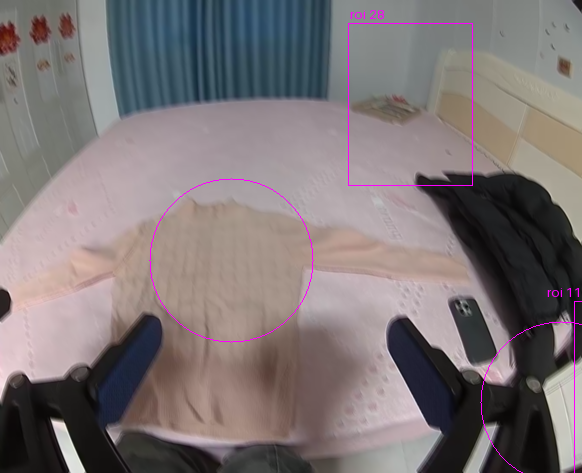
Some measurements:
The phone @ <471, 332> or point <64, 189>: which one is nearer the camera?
For the phone @ <471, 332> versus point <64, 189>, closer to the camera is the phone @ <471, 332>.
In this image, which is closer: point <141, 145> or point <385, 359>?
Between point <141, 145> and point <385, 359>, the one closer to the camera is point <385, 359>.
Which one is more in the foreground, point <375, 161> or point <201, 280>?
Between point <375, 161> and point <201, 280>, the one that comes first in depth is point <201, 280>.
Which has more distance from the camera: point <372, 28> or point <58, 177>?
Of point <58, 177> and point <372, 28>, the one sitting further away is point <372, 28>.
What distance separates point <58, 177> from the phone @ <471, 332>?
The vector from point <58, 177> to the phone @ <471, 332> has a length of 149.1 cm.
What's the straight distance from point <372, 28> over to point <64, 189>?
The actual distance between point <372, 28> and point <64, 189> is close to 248.8 cm.
